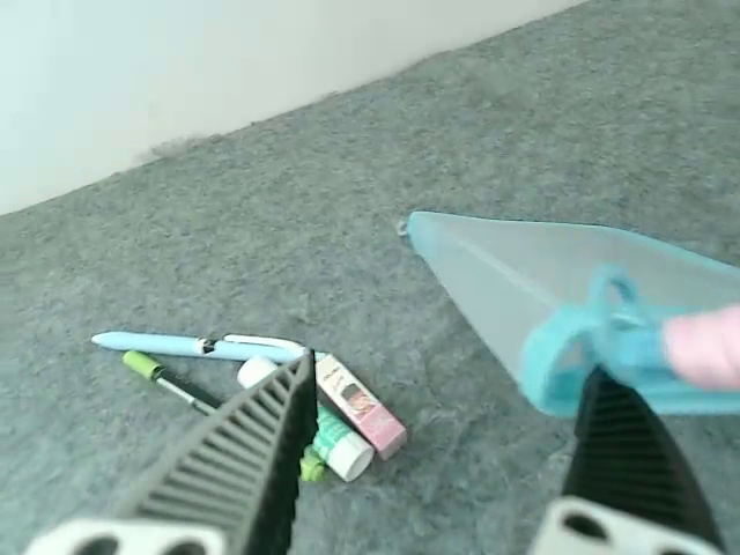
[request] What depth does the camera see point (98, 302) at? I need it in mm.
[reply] The depth is 326 millimetres.
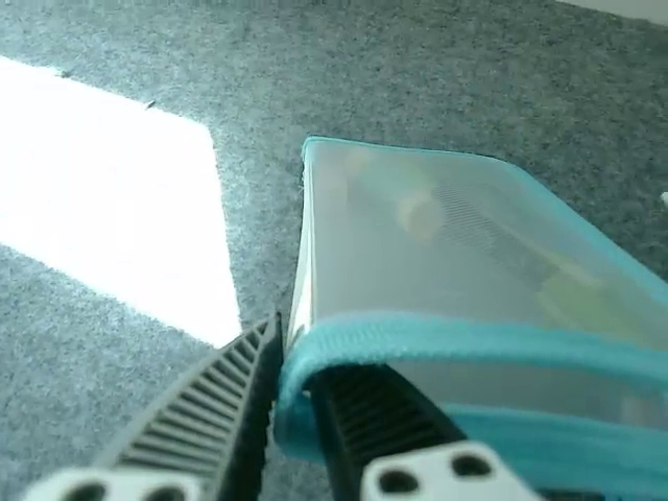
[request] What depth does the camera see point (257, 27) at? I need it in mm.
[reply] The depth is 326 millimetres.
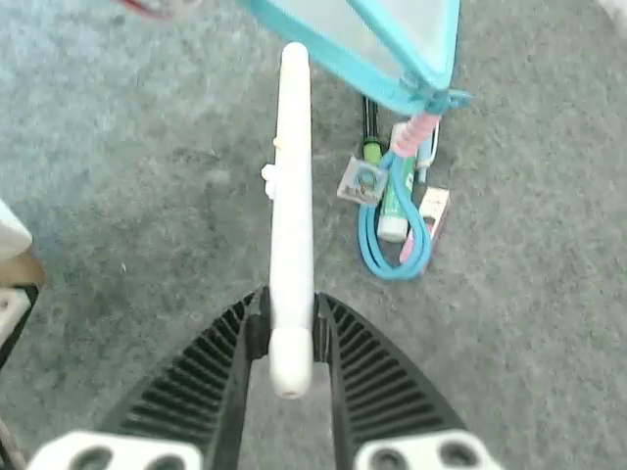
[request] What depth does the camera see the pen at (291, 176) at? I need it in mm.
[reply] The depth is 158 millimetres.
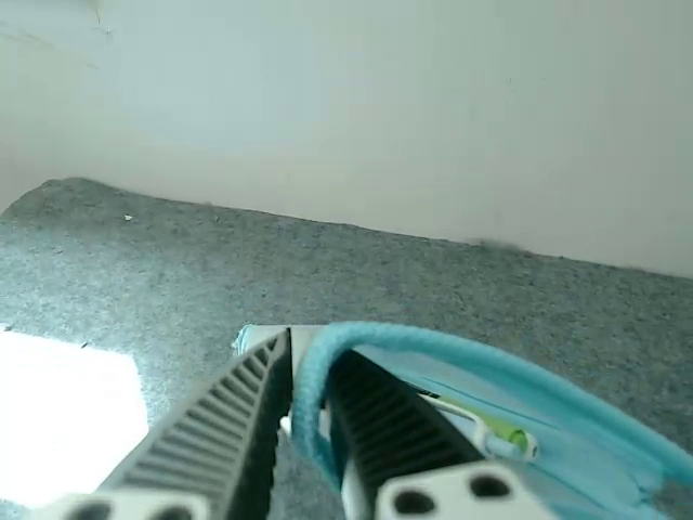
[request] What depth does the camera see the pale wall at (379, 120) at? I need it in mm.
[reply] The depth is 498 millimetres.
